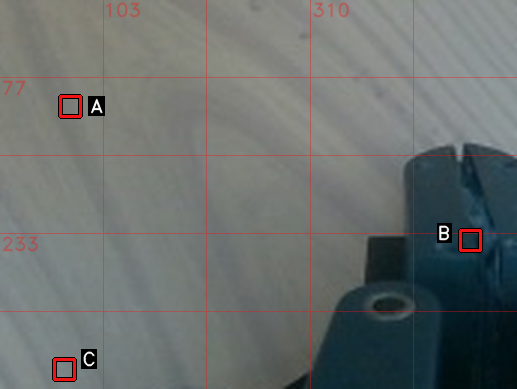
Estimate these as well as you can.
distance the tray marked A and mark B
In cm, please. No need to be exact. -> approx. 9cm
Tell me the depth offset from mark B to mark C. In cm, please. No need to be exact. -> approx. 5cm
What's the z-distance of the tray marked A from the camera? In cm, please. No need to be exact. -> approx. 13cm
